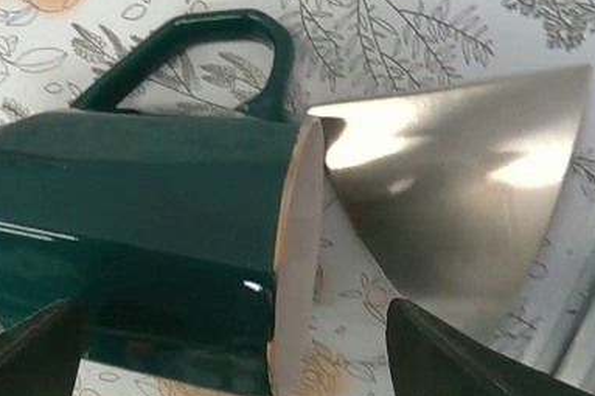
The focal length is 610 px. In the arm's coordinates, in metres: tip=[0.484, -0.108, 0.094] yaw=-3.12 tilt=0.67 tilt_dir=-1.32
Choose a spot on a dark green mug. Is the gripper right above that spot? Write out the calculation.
Dark green mug: at (170, 221)
Where the gripper would land: (232, 313)
Error right in the image ≈ -0.016 m
Error up in the image ≈ 0.022 m
Image right, in the arm's axes = (cos(yaw), sin(yaw)) = (cos(-3.12), sin(-3.12)) = (-1.000, -0.022)
Image up, in the arm's axes = (-sin(yaw), cos(yaw)) = (0.022, -1.000)
Move = error right · image right + error up · image up = -0.016 · (-1.000, -0.022) + 0.022 · (0.022, -1.000) = (0.016, -0.022) m
Target = tip + move = (0.484, -0.108) + (0.016, -0.022) = (0.500, -0.130) m
Length of the move = √(0.016² + (-0.022)²) = 0.027 m
Lined up (within 0.02 m)? 0.027 ≥ 0.02, so no
